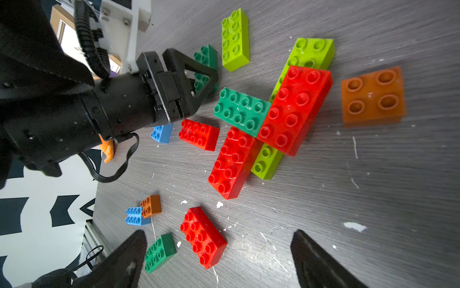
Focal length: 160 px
Operator: The red top brick at (295,109) from the square orange brick at (373,96), distance, in millimeters? No need to be exact.
Robot: Approx. 50 mm.
Operator: checking depth order, the lime bottom brick at (310,49) or the square orange brick at (373,96) nearer the camera?
Robot: The square orange brick.
Operator: For a two-finger grasp, how wide is the dark green side brick at (240,109), in millimeters? No need to be exact.
Robot: Approx. 32 mm.
Operator: Tell me the distance from the viewpoint to the red top brick at (295,109). Give it in millimeters. No need to be exact.
Robot: Approx. 130 mm.
